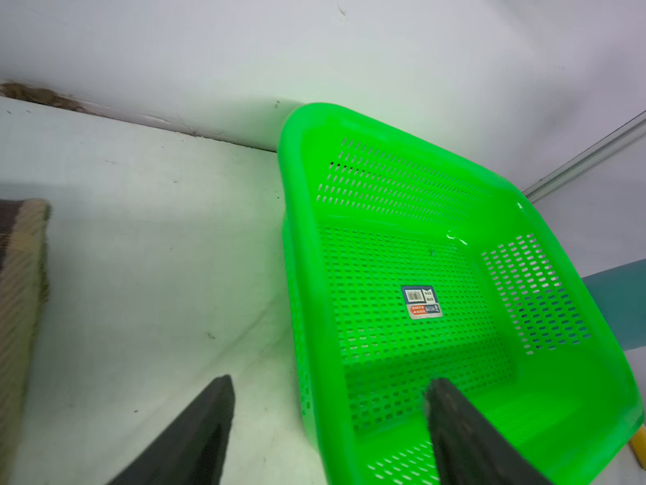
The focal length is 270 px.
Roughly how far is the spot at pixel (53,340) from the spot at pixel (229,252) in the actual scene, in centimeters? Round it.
11 cm
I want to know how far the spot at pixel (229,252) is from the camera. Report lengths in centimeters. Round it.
22 cm
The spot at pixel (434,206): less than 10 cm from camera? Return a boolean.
False
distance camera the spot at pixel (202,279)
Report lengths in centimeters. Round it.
20 cm
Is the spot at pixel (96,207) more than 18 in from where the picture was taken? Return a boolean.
False
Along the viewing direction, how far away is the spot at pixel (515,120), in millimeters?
358 mm
